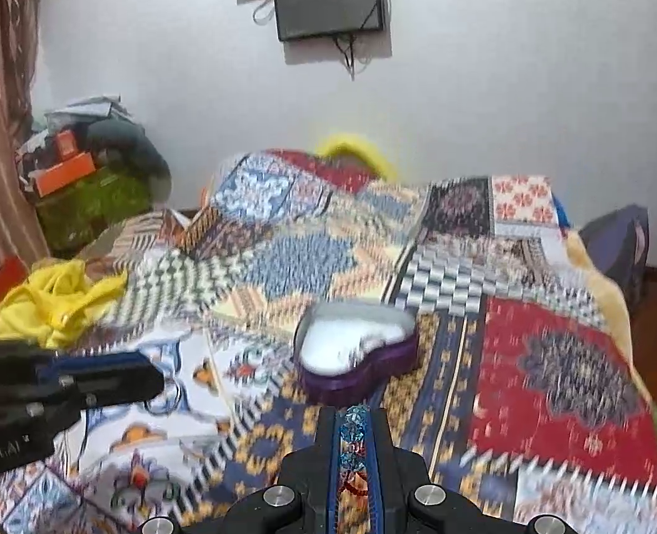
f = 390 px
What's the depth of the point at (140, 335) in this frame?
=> 32.0 cm
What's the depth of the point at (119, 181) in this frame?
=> 161.1 cm
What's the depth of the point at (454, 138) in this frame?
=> 137.0 cm
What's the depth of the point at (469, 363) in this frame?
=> 28.6 cm
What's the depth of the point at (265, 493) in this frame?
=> 7.3 cm
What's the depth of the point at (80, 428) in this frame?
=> 22.8 cm
